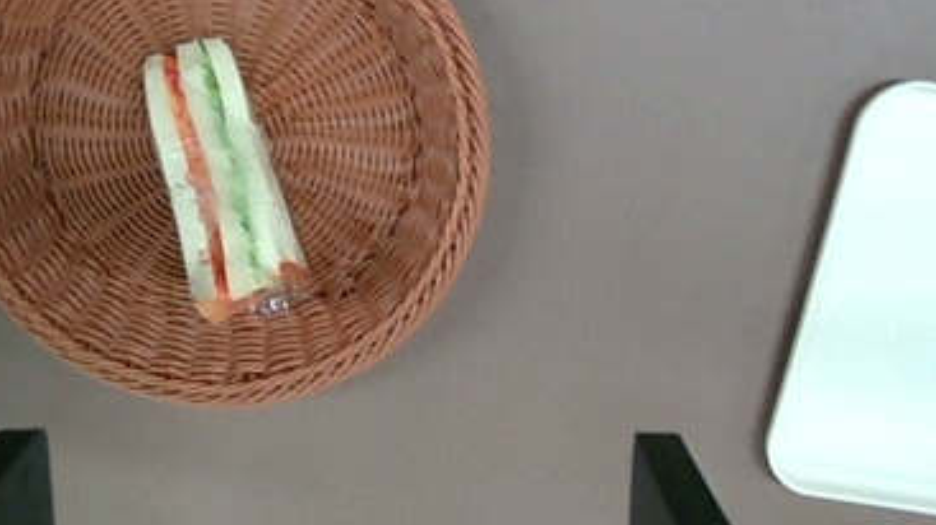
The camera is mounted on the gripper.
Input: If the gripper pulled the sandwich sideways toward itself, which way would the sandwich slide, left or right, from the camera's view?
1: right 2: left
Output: 1
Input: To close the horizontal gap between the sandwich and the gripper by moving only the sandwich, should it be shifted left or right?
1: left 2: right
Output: 2
